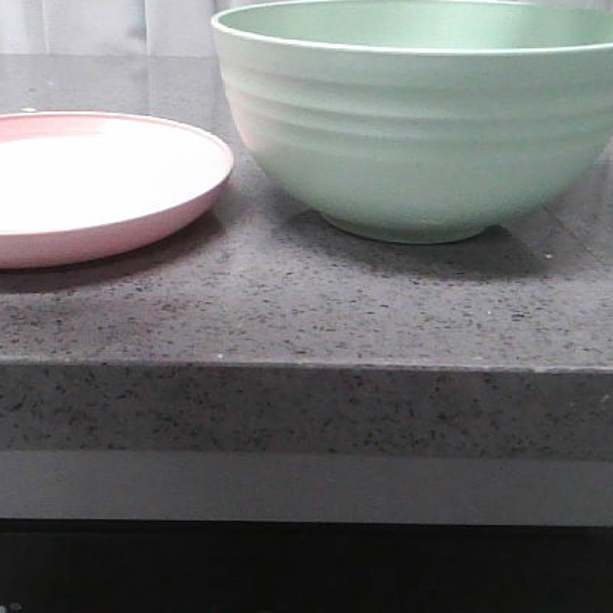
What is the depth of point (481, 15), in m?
0.41
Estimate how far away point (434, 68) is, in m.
0.25
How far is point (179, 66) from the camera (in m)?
0.84
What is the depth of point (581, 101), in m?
0.27
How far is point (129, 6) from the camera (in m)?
0.82
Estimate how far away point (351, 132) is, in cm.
27.7
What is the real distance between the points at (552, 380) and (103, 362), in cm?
15.6
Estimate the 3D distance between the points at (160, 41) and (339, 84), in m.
0.60
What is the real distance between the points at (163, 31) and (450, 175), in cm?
61.4
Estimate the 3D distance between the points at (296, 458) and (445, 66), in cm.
16.0
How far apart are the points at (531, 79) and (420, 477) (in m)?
0.16
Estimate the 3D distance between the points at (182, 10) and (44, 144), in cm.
41.9
